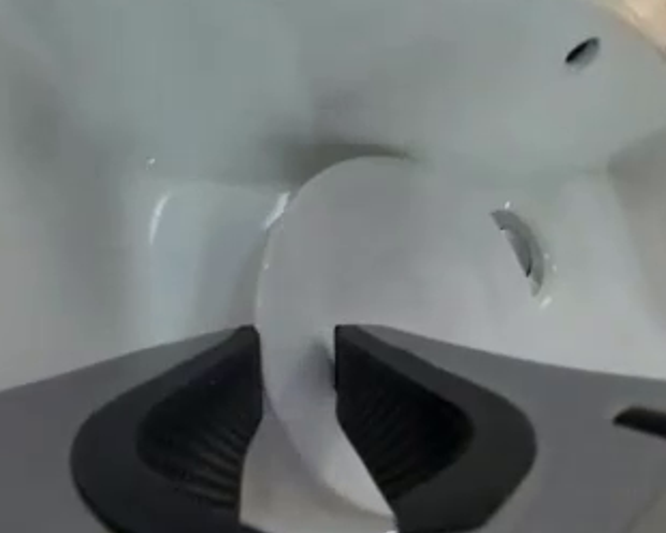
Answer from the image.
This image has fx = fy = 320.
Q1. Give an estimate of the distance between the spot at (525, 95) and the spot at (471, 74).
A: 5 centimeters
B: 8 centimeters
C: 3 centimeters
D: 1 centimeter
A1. A

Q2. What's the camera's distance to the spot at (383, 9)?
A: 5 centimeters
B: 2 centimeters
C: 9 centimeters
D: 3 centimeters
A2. C

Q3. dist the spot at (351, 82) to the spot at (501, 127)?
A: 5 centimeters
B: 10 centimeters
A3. B

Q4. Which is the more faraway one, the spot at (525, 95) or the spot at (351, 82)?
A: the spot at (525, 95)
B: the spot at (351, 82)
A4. A

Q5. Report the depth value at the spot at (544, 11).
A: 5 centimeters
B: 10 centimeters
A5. B

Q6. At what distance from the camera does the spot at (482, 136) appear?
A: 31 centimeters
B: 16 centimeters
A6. B

